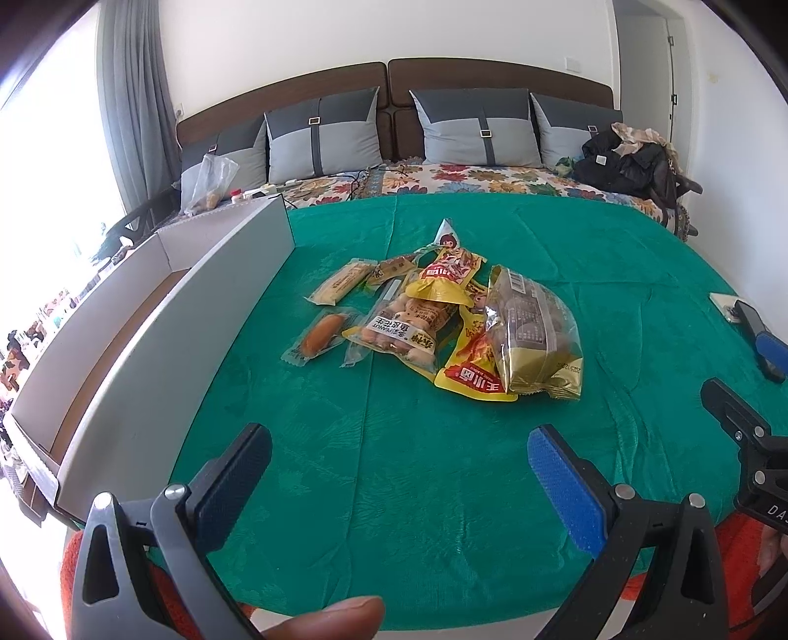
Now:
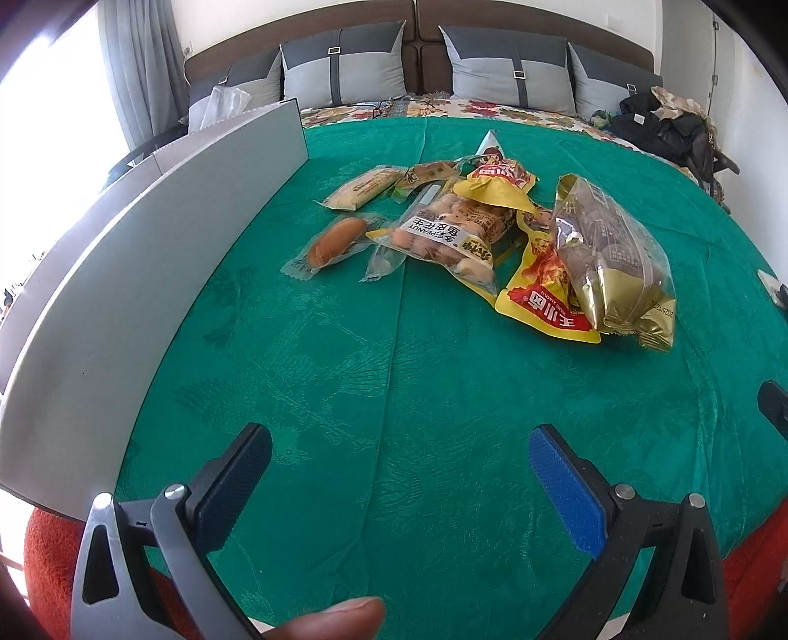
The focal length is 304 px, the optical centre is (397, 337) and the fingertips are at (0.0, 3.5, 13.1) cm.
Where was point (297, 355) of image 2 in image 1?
[297, 422]
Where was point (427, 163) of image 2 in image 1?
[391, 257]
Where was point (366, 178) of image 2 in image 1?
[342, 274]
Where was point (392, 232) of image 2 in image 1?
[361, 330]
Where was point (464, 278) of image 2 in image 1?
[412, 363]
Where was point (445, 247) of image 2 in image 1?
[398, 341]
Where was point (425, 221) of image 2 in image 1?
[384, 320]
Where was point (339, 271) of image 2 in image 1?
[325, 359]
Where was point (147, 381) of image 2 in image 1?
[181, 440]
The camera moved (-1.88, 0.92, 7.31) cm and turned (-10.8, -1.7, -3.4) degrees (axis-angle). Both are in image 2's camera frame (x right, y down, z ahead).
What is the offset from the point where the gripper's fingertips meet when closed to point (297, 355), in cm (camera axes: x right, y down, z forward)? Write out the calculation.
Same point in image 1: (297, 422)
Lens distortion: too large to triangulate
Estimated depth ~ 16.6 cm
Right of the camera ~ -5.7 cm
Down from the camera ~ 1.0 cm
Offset = (right, down, depth) - fingertips = (-5.7, 1.0, 16.6) - (0.0, 3.5, 13.1) = (-5.7, -2.5, 3.5) cm
Between the fingers? no
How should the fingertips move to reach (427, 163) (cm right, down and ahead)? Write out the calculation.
Same point in image 1: (391, 257)
Lens distortion: too large to triangulate
Estimated depth ~ 25.2 cm
Right of the camera ~ 2.8 cm
Down from the camera ~ -16.5 cm
Offset = (right, down, depth) - fingertips = (2.8, -16.5, 25.2) - (0.0, 3.5, 13.1) = (2.8, -20.0, 12.1) cm
Between the fingers? no
